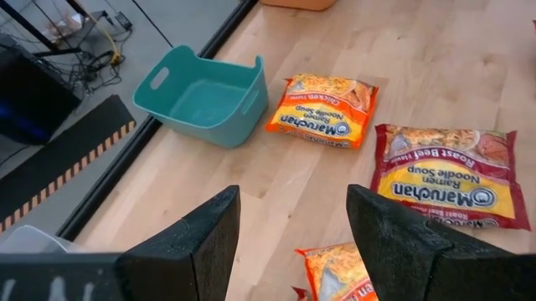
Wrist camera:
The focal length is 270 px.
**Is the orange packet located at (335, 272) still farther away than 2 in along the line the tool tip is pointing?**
Yes.

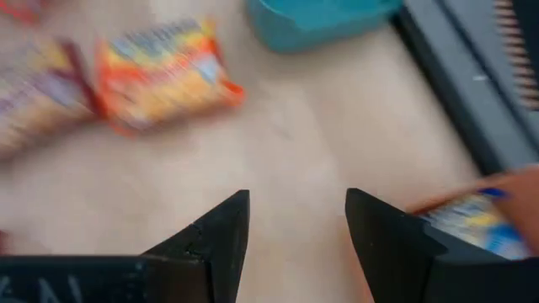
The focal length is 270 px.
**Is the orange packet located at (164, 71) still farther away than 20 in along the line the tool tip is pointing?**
No.

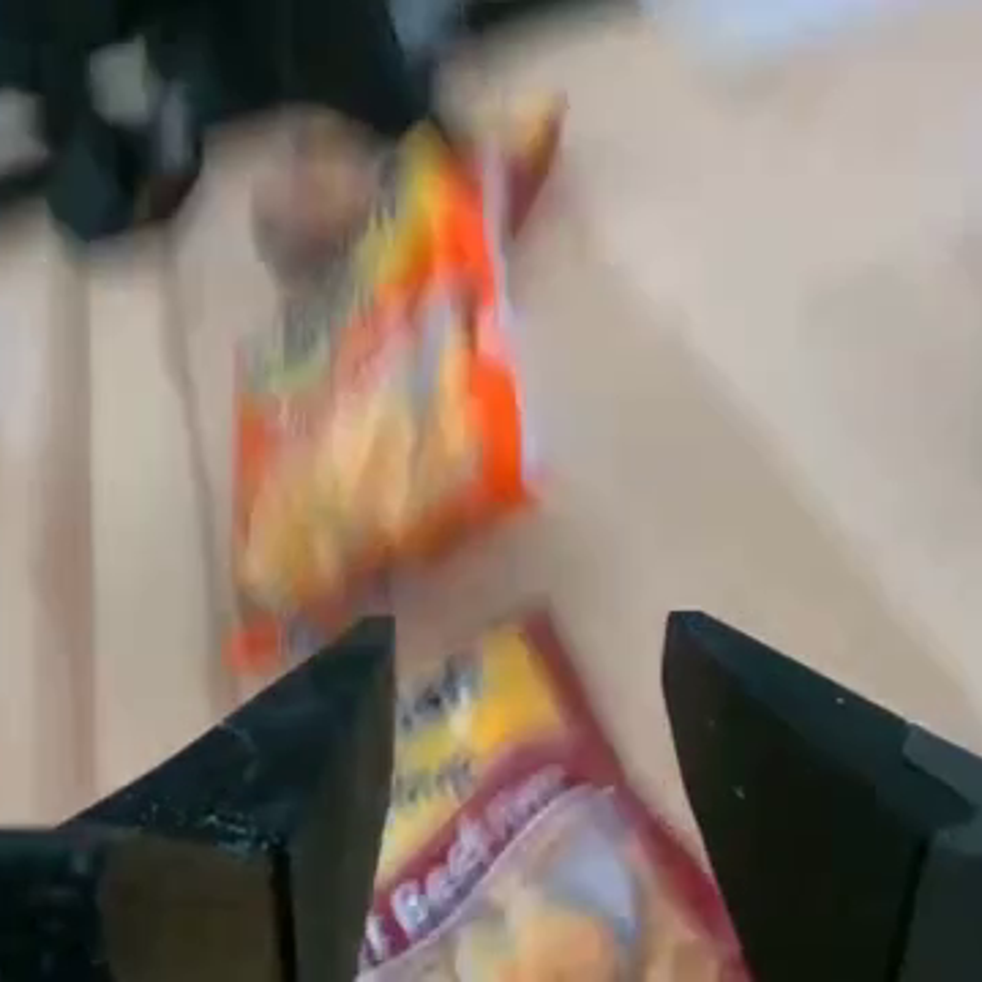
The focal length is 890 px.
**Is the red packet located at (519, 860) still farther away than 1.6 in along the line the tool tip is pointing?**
Yes.

